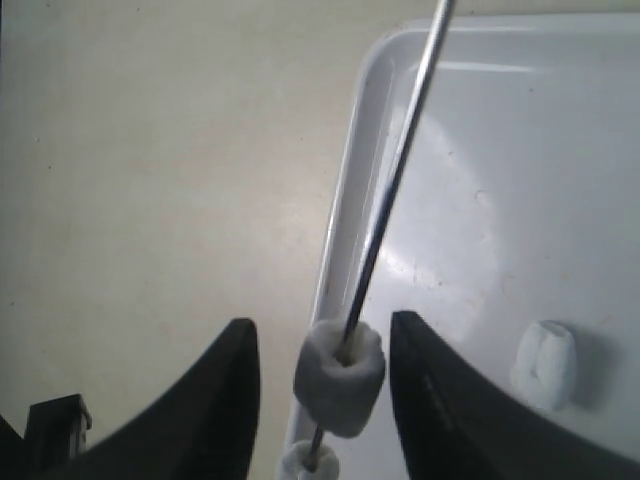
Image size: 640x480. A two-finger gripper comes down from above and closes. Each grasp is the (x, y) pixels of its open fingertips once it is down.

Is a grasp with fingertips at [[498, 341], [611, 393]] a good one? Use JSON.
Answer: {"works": true}

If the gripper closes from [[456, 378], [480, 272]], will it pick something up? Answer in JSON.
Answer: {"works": false, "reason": "misses"}

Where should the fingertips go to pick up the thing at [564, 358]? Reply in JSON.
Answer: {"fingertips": [[495, 343], [615, 384]]}

